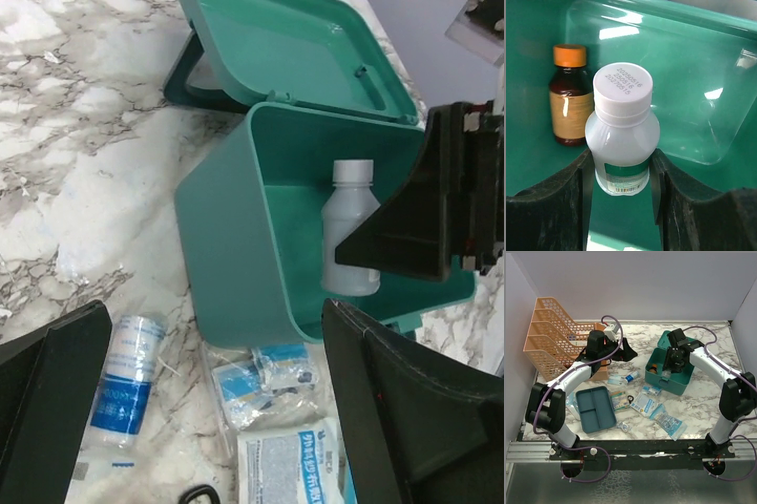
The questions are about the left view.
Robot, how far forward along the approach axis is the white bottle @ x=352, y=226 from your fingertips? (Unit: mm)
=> 123 mm
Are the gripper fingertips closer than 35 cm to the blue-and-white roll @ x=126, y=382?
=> yes
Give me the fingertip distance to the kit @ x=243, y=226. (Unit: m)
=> 0.123 m
